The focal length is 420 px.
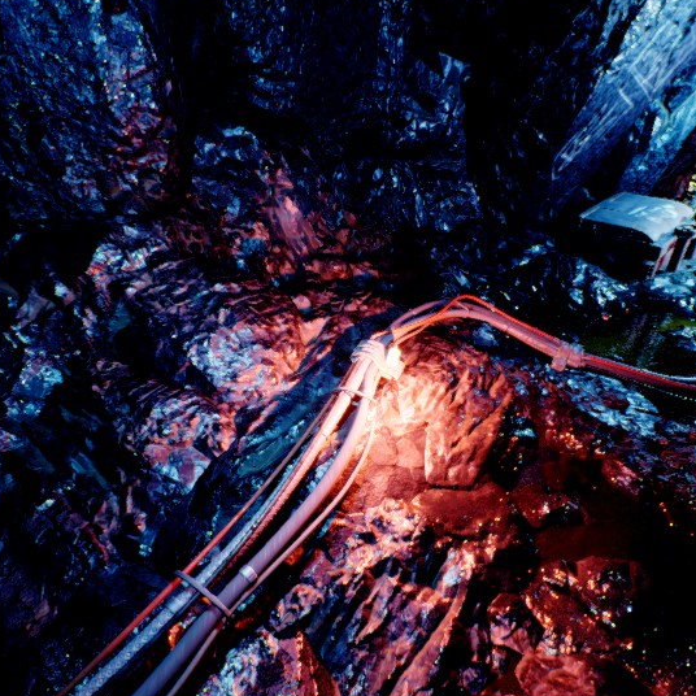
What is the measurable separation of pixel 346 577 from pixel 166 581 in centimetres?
89

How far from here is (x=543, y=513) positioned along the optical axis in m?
2.46

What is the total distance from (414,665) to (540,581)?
83 centimetres

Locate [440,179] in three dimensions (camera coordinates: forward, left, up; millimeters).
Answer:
(5378, -1207, 2168)

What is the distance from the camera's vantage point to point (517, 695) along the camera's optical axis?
1.73 metres

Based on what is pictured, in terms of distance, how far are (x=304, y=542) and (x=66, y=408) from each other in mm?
1700

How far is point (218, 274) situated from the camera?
311cm

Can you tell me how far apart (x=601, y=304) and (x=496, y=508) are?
3623 mm

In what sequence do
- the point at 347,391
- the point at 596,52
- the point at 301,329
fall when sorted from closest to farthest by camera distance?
the point at 347,391 < the point at 301,329 < the point at 596,52

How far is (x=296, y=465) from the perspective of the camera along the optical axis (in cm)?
226

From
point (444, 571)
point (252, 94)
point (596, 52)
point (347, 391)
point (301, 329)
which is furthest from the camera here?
point (596, 52)

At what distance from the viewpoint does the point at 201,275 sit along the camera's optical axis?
3.05 metres

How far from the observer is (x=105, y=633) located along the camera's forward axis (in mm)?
1786

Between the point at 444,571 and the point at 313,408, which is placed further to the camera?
the point at 313,408

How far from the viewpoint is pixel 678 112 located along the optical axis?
19.1 feet

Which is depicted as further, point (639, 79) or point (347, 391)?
point (639, 79)

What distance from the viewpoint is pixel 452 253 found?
4802 millimetres

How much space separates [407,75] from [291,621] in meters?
4.70

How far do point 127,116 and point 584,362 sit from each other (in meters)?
3.97

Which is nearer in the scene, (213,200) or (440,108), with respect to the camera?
(213,200)

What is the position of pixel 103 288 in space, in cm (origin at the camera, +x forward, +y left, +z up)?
(282, 162, 39)

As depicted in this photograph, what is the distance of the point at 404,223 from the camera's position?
472 centimetres

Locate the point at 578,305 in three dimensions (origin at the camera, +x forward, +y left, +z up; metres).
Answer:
(4.94, -2.79, 0.51)
